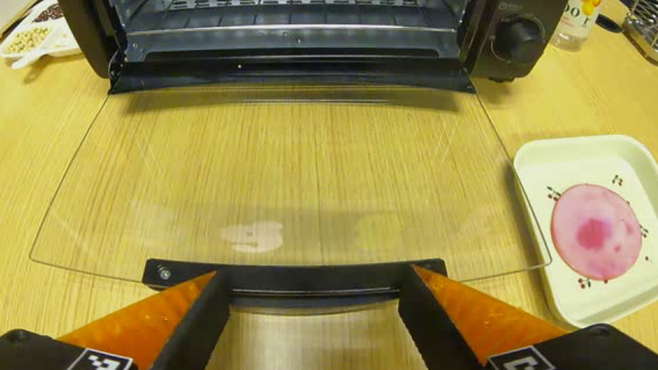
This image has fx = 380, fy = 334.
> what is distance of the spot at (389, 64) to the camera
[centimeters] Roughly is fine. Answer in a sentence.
The spot at (389, 64) lies at roughly 23 cm from the camera.
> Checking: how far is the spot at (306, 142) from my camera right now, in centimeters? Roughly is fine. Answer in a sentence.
From where the picture was taken, the spot at (306, 142) is about 23 cm away.
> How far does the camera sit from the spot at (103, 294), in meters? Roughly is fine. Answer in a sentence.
The spot at (103, 294) appears at a camera distance of 0.17 m.
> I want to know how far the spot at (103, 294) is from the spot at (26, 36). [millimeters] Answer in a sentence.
Measured point to point, the spot at (103, 294) and the spot at (26, 36) are 337 mm apart.
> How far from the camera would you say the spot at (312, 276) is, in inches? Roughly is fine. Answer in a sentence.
From where the picture was taken, the spot at (312, 276) is about 7 in away.
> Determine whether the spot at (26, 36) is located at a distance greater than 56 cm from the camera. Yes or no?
no
